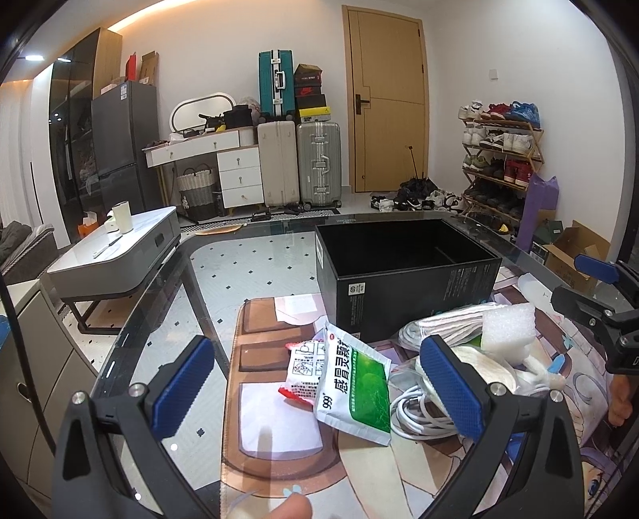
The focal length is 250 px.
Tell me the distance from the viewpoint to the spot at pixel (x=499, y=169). 127.2 cm
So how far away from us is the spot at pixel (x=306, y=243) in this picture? 44.3 cm
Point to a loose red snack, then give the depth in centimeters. This photo doesn't show any loose red snack.
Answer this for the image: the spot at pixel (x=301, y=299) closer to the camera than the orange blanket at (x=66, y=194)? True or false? I don't see the orange blanket anywhere in the frame.
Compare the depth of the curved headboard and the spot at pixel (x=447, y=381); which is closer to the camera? I can't answer that: there isn't a curved headboard in the photo.
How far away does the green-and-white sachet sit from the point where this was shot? 14.5 cm
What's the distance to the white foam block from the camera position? 11.0 cm
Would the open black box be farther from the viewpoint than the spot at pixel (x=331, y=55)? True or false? false
